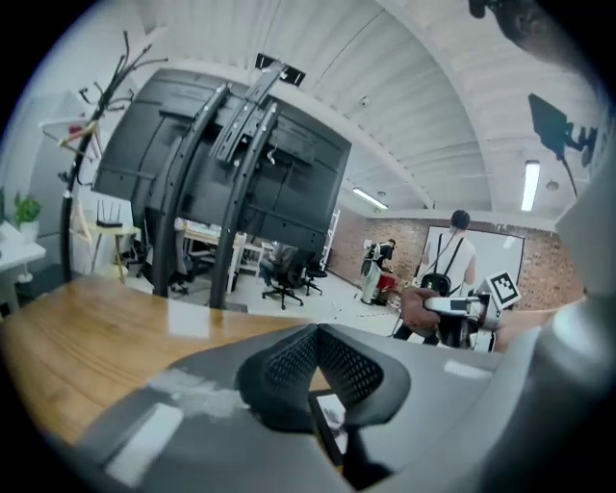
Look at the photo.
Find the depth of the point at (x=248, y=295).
208.3 centimetres.
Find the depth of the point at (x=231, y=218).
41.8 centimetres.
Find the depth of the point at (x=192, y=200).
42.5 centimetres.
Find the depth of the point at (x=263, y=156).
51.3 centimetres.
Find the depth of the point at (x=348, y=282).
488.8 centimetres.
